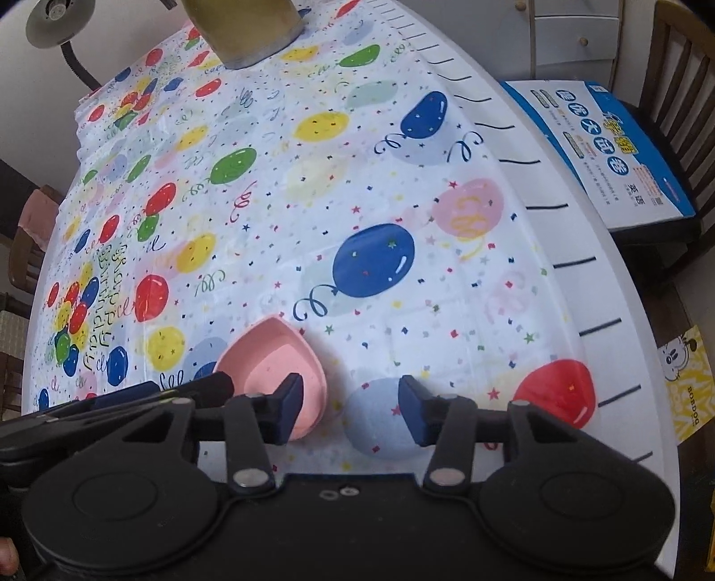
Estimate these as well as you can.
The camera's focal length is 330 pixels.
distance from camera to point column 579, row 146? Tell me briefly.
Roughly 46.3 cm from the viewpoint.
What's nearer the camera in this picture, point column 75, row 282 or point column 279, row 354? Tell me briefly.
Point column 279, row 354.
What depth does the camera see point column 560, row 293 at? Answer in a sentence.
It's about 14.9 cm away.
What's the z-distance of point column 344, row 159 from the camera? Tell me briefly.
Maybe 23.2 cm.
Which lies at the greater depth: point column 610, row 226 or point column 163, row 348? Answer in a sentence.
Point column 610, row 226, it's more distant.
